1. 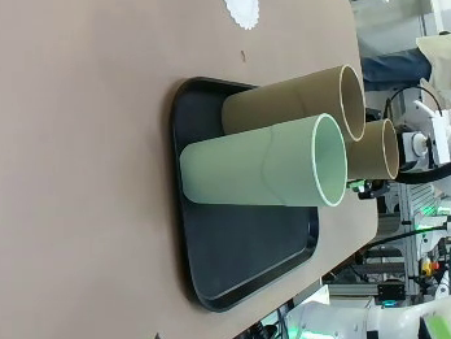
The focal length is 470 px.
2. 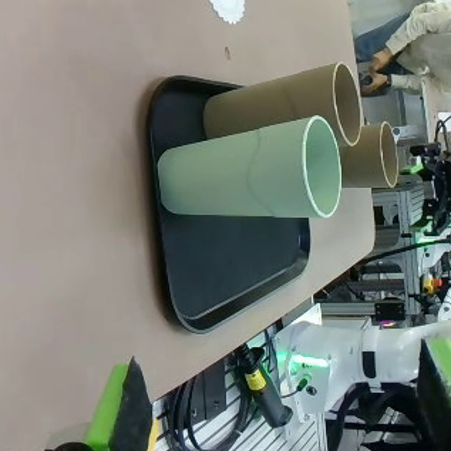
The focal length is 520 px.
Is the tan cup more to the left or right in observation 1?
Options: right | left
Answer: right
